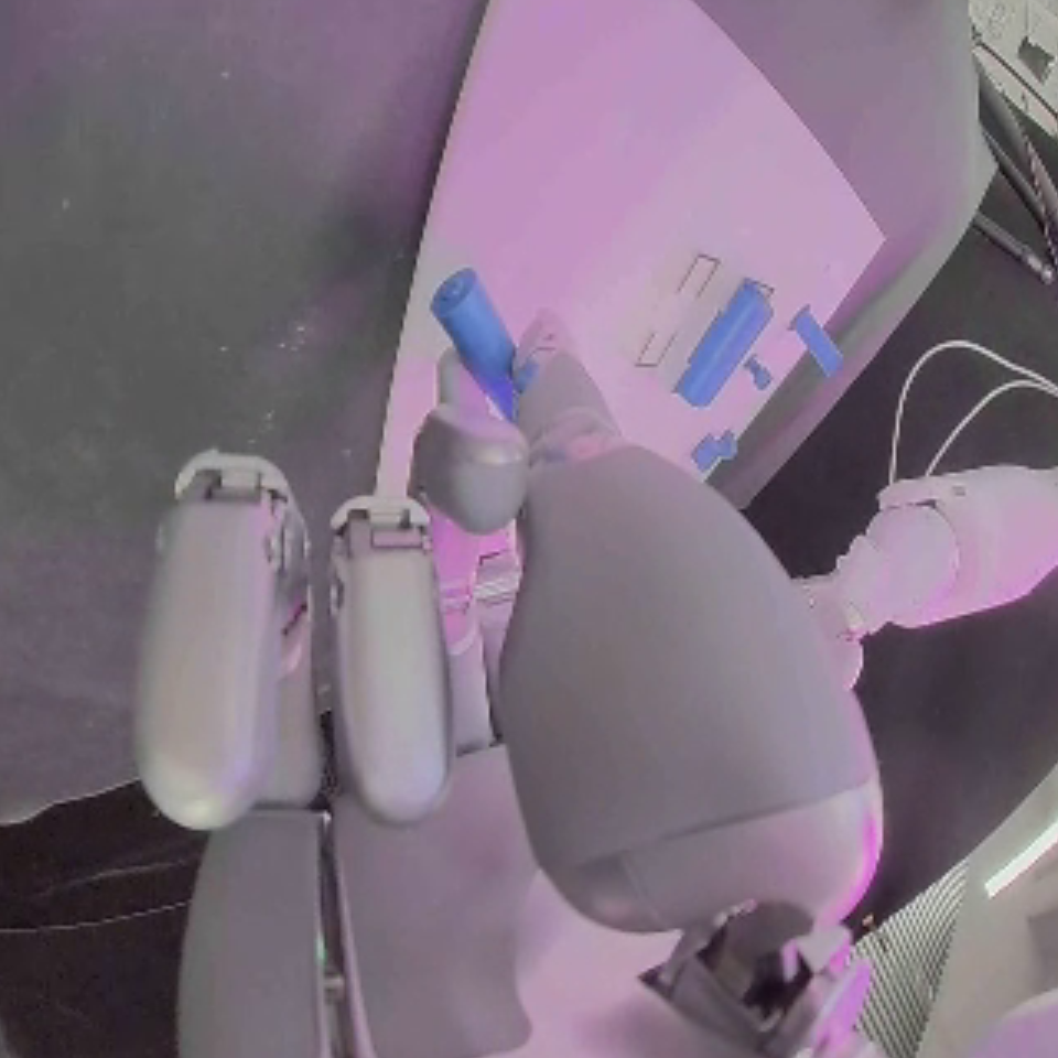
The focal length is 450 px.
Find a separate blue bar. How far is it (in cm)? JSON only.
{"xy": [745, 312], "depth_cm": 20.7}
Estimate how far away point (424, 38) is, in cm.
8.6
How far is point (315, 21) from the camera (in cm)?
6.9
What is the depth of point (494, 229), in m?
0.133
